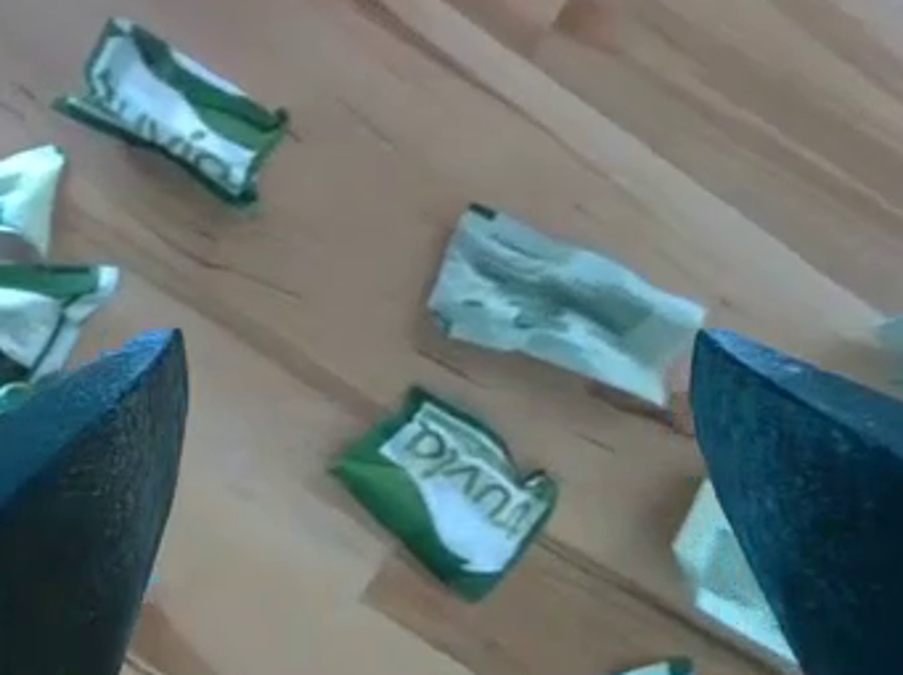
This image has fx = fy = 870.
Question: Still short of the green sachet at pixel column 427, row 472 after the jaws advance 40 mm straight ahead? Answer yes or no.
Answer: Yes.

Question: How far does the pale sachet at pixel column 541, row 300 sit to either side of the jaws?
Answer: Right 31 mm.

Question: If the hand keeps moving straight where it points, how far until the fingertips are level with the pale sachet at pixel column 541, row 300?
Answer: 90 mm.

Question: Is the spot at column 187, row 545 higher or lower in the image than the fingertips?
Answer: Lower.

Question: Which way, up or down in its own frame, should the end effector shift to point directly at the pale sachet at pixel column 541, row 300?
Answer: Down.

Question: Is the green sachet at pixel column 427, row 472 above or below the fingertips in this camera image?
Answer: Below.

